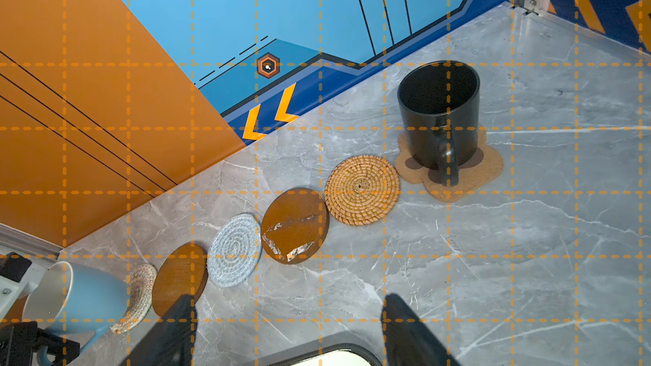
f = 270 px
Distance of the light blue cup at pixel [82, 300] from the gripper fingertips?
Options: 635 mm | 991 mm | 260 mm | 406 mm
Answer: 406 mm
